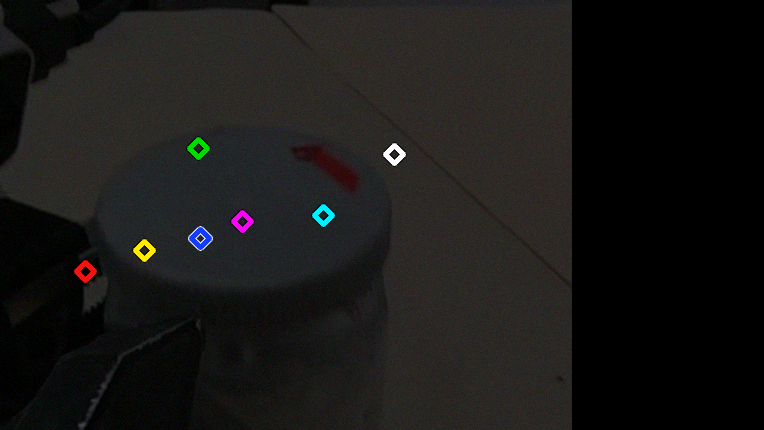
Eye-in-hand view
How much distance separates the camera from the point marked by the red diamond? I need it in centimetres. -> 19.4
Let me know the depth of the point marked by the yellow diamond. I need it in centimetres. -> 13.7
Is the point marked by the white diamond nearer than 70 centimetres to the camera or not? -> Yes.
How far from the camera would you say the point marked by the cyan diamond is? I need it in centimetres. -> 14.2
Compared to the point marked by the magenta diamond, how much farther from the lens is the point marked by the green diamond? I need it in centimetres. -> 2.6
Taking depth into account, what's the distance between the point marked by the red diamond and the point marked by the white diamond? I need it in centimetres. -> 33.6
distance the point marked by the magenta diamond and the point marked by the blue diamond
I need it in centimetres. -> 0.9
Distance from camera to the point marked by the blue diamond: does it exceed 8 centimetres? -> Yes.
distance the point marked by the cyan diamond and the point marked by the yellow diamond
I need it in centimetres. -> 3.3
